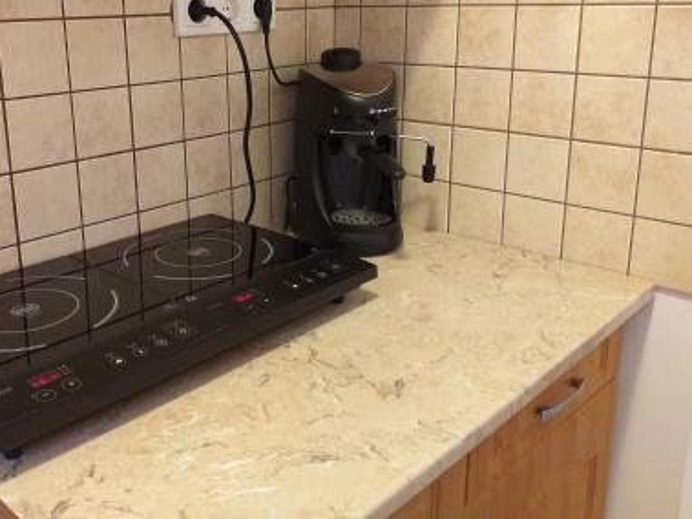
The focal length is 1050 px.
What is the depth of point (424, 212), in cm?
168.0
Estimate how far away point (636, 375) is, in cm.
147.8
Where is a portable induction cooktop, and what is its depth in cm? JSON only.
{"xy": [99, 322], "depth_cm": 125.0}
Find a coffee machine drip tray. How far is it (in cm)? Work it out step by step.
Position in the image: (360, 218)
Edges: (331, 216), (393, 220)
Apparent size = √((393 - 331)² + (220 - 216)²) = 62 px
Physical size ≈ 9.4 cm
Depth = focal length · physical size / apparent size = 1050 · 9.4 / 62 = 159.2 cm
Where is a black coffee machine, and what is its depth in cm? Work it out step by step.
Position in the image: (349, 156)
Edges: (346, 48), (353, 253)
Apparent size = √((353 - 346)² + (253 - 48)²) = 205 px
Physical size ≈ 30.5 cm
Depth = focal length · physical size / apparent size = 1050 · 30.5 / 205 = 156.2 cm
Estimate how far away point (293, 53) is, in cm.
169.2
